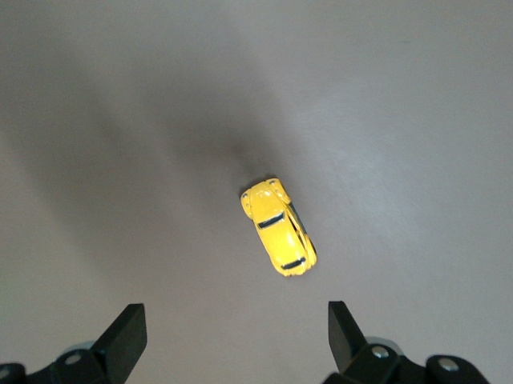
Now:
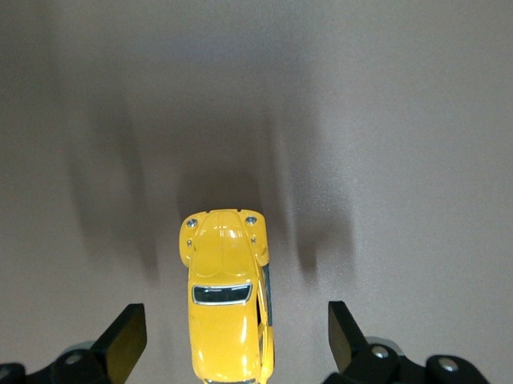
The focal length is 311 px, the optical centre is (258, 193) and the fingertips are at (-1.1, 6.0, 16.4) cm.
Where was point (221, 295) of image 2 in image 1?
[271, 221]
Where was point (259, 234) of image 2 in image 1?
[278, 187]
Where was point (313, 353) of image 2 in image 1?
[337, 243]
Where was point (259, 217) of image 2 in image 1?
[275, 179]
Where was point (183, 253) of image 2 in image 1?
[246, 212]
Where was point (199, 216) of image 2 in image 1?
[247, 191]
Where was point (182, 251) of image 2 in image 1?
[246, 211]
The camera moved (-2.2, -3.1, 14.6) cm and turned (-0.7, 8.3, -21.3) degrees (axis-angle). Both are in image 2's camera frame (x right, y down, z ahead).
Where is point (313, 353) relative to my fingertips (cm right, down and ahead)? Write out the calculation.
Match in image 1: (337, 243)
Lens distortion: small
Without the rotation = (337, 243) rotated by (0.7, -8.3, 21.3) degrees = (269, 255)
Disparity in y = 255 - 353 = -98 px
Pixels from centre = 255 - 193 = 62 px
Depth = (focal length * move down - pixels from centre * move ahead) / disparity = (311 * (-3.1) - 62 * 14.6) / (-98) = (-964.1 - 905.2) / (-98) = -1869.3 / (-98) = 19.1 cm
Right of the camera = (x - centre x) * depth / focal length = (313 - 258) * 19.1 / 311 = 3.4 cm
Down from the camera = (y - centre y) * depth / focal length = (353 - 193) * 19.1 / 311 = 9.8 cm
Offset = (right, down, depth) - fingertips = (3.4, 9.8, 19.1) - (-1.1, 6.0, 16.4) = (4.5, 3.8, 2.7) cm
Between the fingers? no
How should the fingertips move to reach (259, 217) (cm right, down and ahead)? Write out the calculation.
Match in image 1: (275, 179)
Lens distortion: small
Without the rotation = (275, 179) rotated by (0.7, -8.3, 21.3) degrees = (236, 174)
Disparity in y = 174 - 217 = -43 px
Pixels from centre = 174 - 193 = -19 px
Depth = (focal length * move down - pixels from centre * move ahead) / disparity = (311 * (-3.1) - (-19) * 14.6) / (-43) = (-964.1 - (-277.4)) / (-43) = -686.7 / (-43) = 16.0 cm
Right of the camera = (x - centre x) * depth / focal length = (259 - 258) * 16.0 / 311 = 0.1 cm
Down from the camera = (y - centre y) * depth / focal length = (217 - 193) * 16.0 / 311 = 1.2 cm
Offset = (right, down, depth) - fingertips = (0.1, 1.2, 16.0) - (-1.1, 6.0, 16.4) = (1.2, -4.8, -0.4) cm
Between the fingers? no
